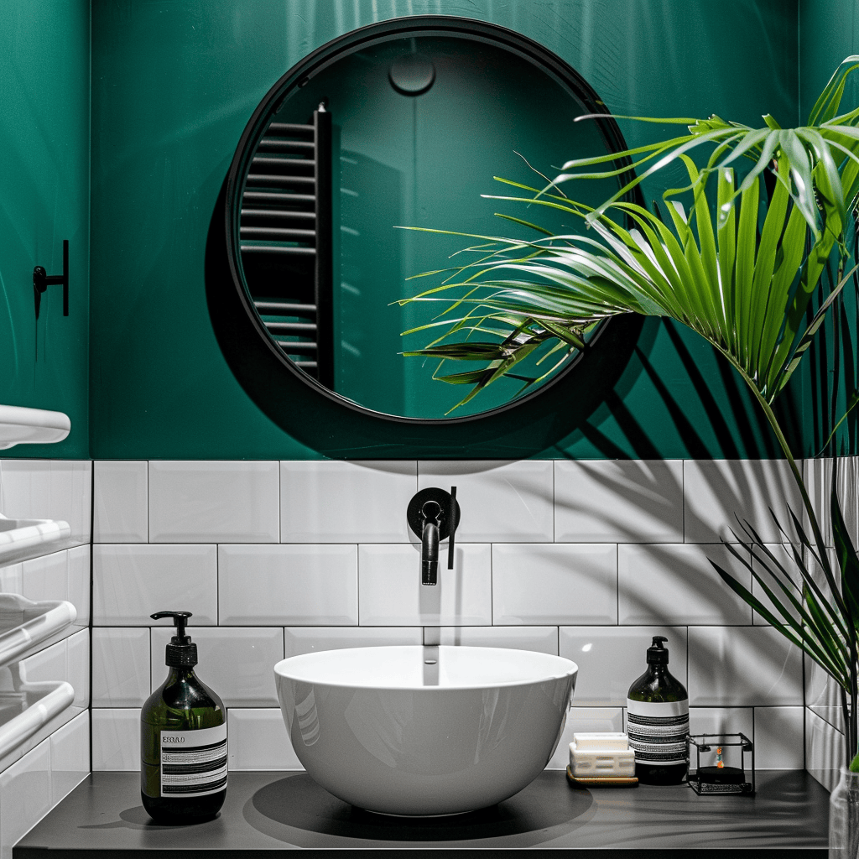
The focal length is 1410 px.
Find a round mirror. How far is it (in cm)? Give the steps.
Location: (388, 178)
Endpoints: (299, 377), (495, 27)
Span in the image = √((495 - 299)² + (377 - 27)²) = 401 px
Actual span ≈ 52.9 cm
Distance from the camera = focal length × actual span / span in the image = 1410 × 52.9 / 401 = 186.0 cm
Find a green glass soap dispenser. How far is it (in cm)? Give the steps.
Location: (183, 739)
Endpoints: (179, 611), (183, 819)
Span in the image = √((183 - 179)² + (819 - 611)²) = 208 px
Actual span ≈ 23.8 cm
Distance from the camera = focal length × actual span / span in the image = 1410 × 23.8 / 208 = 161.3 cm
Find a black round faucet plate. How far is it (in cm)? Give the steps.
Location: (440, 502)
Endpoints: (406, 508), (459, 513)
Span in the image = √((459 - 406)² + (513 - 508)²) = 53 px
Actual span ≈ 6.8 cm
Distance from the camera = focal length × actual span / span in the image = 1410 × 6.8 / 53 = 180.9 cm
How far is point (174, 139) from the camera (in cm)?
185.5
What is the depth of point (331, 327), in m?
1.85
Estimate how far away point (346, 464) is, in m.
1.83
